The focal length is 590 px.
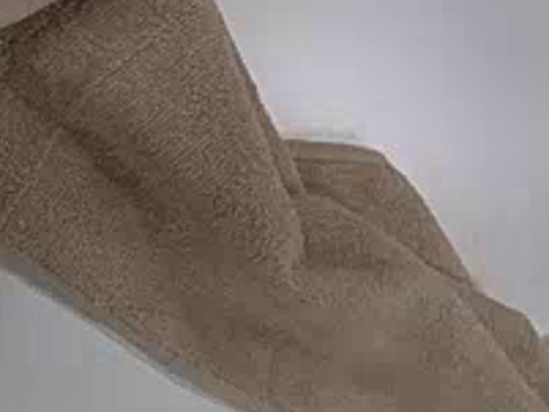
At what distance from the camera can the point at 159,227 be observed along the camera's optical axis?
0.784ft

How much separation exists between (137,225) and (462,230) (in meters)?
0.23

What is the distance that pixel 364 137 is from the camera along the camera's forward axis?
0.33 meters

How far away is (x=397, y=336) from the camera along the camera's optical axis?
11.85 inches

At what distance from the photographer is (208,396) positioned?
26.1 cm

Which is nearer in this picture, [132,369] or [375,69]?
[132,369]

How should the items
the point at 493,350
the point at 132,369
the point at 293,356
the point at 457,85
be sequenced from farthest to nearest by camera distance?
the point at 457,85 > the point at 493,350 > the point at 293,356 > the point at 132,369

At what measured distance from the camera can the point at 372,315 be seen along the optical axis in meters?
0.29

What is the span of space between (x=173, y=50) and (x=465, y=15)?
0.24m

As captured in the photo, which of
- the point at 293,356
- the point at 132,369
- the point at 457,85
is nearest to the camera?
the point at 132,369

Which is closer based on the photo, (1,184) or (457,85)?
(1,184)

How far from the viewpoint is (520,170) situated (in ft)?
1.40

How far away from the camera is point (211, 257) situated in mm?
247

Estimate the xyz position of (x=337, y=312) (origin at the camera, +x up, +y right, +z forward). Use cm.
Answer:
(-4.9, 2.7, 27.7)

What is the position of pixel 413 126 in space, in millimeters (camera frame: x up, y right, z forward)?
(46, 79, 360)

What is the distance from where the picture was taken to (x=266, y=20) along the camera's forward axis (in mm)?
295

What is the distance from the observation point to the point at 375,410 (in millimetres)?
315

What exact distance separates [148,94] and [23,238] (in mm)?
72

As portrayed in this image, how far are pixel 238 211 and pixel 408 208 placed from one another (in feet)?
0.41

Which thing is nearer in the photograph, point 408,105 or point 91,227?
point 91,227

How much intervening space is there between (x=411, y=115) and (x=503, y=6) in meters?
0.13

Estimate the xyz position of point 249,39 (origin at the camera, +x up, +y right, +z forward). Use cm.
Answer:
(8.0, -1.3, 28.8)

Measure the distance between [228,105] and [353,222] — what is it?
9.2 centimetres
